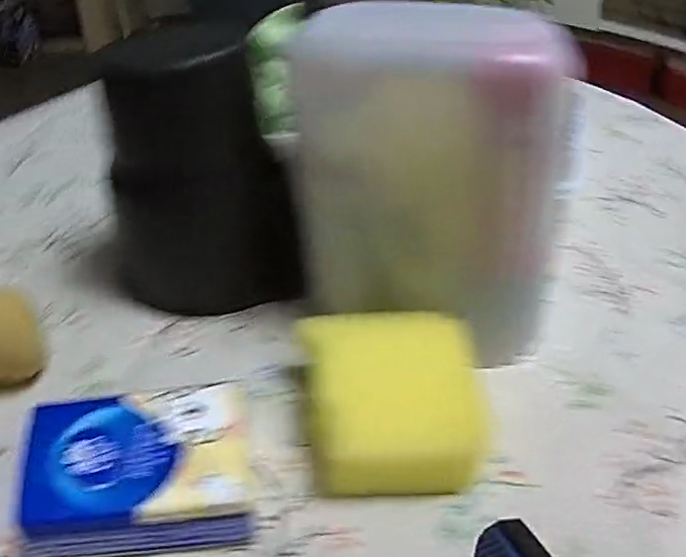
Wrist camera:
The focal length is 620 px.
(1) Depth of point (524, 375) from the viewer? [cm] Roughly is fine. Leave out the unit.
Solution: 24
(2) Depth of point (379, 236) from the viewer? [cm] Roughly is fine. Leave out the unit.
Solution: 22
(3) Depth of point (636, 17) from the viewer? [cm] Roughly is fine. Leave out the unit.
Solution: 176
(4) Depth of point (599, 413) from the viewer? [cm] Roughly is fine. Leave out the unit.
Solution: 23
(5) Depth of point (324, 131) from the viewer? [cm] Roughly is fine. Leave out the unit.
Solution: 21
(6) Depth of point (489, 308) from the viewer? [cm] Roughly is fine. Leave out the unit.
Solution: 23
